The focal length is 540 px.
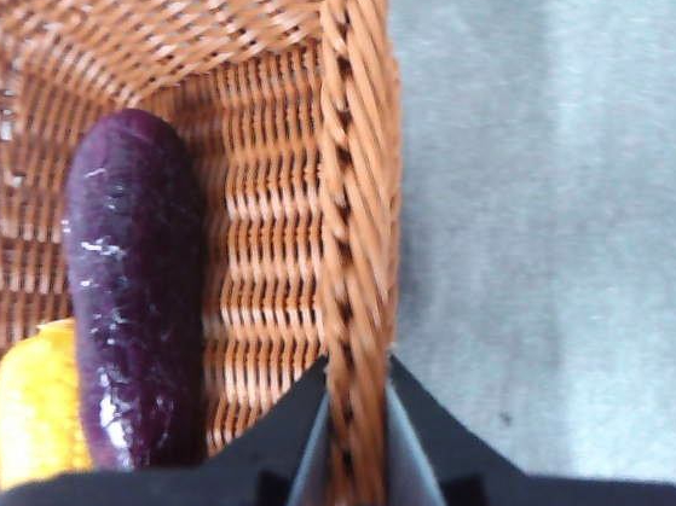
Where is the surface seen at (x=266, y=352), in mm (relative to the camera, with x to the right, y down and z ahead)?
(-24, 33, 184)

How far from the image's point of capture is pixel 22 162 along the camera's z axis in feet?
0.74

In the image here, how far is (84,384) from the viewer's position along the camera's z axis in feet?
0.57

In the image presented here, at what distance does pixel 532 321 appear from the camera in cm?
17.6

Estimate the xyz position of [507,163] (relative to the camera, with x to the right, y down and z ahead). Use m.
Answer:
(0.058, -0.031, 0.185)

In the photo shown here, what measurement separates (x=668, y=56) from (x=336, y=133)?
0.391ft

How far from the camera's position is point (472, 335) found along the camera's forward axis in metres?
0.18

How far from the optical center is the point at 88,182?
0.592ft

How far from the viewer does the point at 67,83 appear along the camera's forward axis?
0.23 m

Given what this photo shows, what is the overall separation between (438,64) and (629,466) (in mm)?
148

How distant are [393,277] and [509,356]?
3.04 inches

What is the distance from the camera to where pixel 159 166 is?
0.622 feet

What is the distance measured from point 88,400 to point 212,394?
0.128 ft

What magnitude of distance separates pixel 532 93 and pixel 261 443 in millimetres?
149

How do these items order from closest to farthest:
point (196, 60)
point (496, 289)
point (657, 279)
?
point (657, 279), point (496, 289), point (196, 60)

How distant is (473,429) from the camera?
0.18 m

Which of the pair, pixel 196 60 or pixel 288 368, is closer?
pixel 288 368

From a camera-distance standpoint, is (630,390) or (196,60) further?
(196,60)

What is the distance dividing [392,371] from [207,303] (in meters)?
0.10

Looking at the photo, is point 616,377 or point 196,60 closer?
point 616,377

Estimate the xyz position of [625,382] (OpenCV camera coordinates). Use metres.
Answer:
(0.088, 0.040, 0.163)

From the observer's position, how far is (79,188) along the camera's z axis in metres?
0.18

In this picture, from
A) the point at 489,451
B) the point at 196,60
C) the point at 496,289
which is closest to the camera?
the point at 489,451
